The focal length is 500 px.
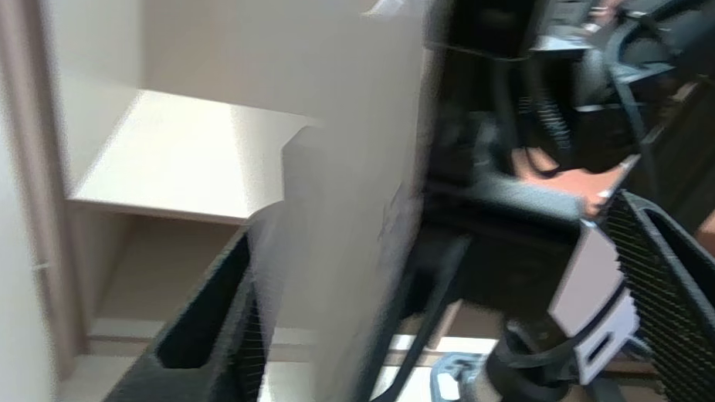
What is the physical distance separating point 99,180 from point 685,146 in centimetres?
91.0

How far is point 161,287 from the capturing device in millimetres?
1206

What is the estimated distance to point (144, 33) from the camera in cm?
121.3

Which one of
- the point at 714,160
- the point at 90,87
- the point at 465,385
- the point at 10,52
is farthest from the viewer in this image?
the point at 90,87

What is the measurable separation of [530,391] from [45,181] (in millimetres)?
757

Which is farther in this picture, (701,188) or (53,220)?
(53,220)

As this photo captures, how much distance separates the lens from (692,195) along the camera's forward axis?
0.38 metres

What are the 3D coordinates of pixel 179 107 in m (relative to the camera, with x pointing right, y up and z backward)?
(-0.404, 0.215, -1.238)

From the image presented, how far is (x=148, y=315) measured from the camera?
1.13m

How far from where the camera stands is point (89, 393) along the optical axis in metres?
1.02

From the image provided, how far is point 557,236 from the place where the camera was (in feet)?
0.59

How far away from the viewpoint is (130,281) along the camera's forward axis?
1190 mm

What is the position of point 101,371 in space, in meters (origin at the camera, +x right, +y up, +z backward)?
(-0.516, -0.349, -1.068)

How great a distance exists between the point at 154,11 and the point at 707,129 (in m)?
1.15

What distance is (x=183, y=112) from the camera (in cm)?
122.8

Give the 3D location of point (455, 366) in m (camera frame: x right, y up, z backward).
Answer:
(0.116, -0.192, -0.571)

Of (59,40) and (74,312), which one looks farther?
(74,312)

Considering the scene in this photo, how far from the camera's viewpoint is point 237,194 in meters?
1.02

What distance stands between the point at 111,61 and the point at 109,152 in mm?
170

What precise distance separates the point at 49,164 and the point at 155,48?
20.08 inches

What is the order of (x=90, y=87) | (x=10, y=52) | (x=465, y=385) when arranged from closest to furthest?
(x=465, y=385) < (x=10, y=52) < (x=90, y=87)

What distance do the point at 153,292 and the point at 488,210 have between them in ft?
3.75

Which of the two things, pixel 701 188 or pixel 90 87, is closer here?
pixel 701 188
